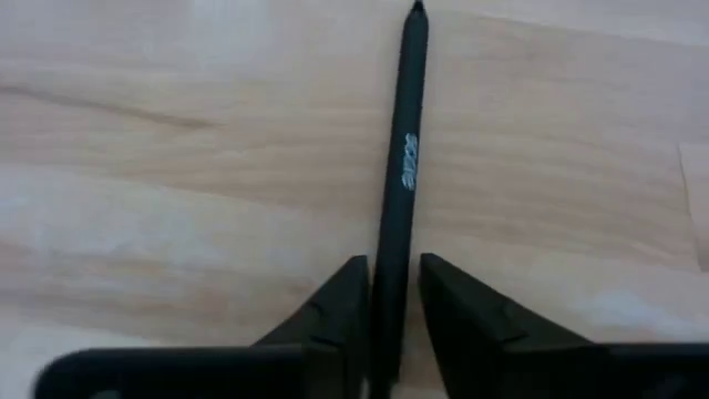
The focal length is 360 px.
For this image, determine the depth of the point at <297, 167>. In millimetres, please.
around 114 millimeters
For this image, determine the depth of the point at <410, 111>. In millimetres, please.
around 114 millimeters
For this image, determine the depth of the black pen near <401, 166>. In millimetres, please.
around 107 millimeters
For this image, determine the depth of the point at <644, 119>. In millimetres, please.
around 122 millimeters
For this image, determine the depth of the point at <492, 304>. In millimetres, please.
around 71 millimeters
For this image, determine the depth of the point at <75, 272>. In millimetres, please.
around 103 millimeters
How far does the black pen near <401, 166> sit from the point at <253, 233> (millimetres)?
around 49 millimeters
